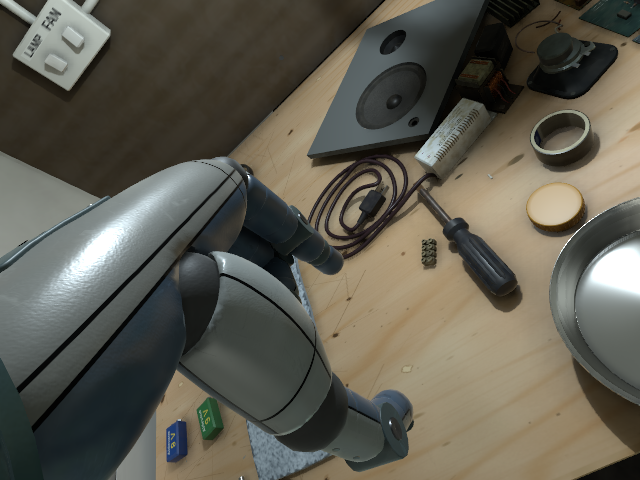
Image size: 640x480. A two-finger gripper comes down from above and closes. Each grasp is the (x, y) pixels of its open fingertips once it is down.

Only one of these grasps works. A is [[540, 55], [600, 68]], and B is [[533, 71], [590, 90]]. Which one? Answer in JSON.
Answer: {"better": "A", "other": "slips"}

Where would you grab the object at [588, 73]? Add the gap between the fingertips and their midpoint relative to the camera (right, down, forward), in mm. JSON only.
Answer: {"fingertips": [[538, 99], [595, 30]], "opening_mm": 85, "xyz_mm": [250, -176, 396]}

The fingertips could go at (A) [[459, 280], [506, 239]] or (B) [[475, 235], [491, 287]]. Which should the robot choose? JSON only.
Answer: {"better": "A", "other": "too_narrow"}

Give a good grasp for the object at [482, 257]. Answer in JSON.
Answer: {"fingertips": [[460, 274], [503, 242]]}

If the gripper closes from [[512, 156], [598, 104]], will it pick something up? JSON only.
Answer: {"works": true}

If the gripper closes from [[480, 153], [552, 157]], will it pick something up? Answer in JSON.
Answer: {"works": false, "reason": "finger_hits_object"}

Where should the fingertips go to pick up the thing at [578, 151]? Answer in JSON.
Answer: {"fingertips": [[522, 156], [606, 125]]}

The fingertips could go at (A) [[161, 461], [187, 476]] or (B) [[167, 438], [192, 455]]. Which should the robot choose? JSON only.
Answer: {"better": "B", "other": "slips"}

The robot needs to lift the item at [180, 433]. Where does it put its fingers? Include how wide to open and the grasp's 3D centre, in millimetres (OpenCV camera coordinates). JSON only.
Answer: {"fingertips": [[178, 468], [180, 414]], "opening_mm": 69, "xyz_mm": [-194, 276, 539]}

